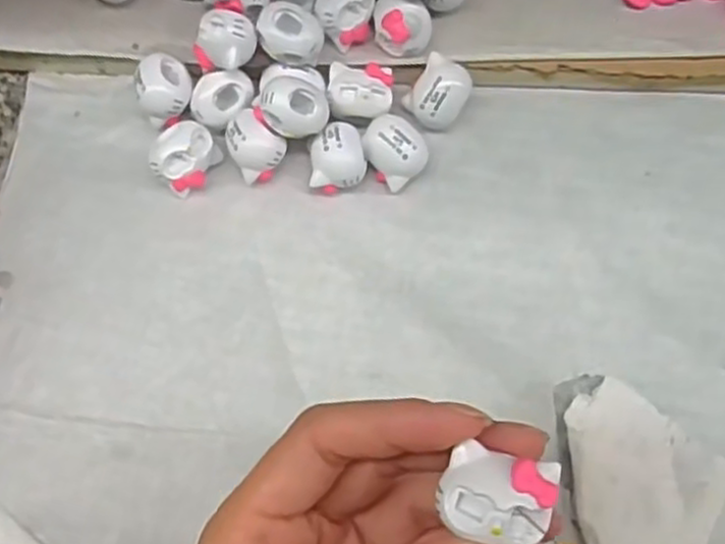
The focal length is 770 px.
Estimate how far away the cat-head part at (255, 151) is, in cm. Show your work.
Edges: (227, 123), (276, 168)
True span ≈ 2.5 cm
Span in the image = sqrt((276 - 227)^2 + (168 - 123)^2) = 67 px
Distance = focal length * true span / span in the image = 770 * 2.5 / 67 = 28.7 cm
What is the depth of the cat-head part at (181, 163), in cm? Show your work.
Edges: (158, 175), (207, 128)
True span ≈ 2.5 cm
Span in the image = sqrt((207 - 158)^2 + (175 - 128)^2) = 68 px
Distance = focal length * true span / span in the image = 770 * 2.5 / 68 = 28.3 cm
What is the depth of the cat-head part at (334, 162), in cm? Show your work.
Edges: (334, 121), (334, 193)
True span ≈ 2.7 cm
Span in the image = 193 - 121 = 72 px
Distance = focal length * true span / span in the image = 770 * 2.7 / 72 = 28.9 cm
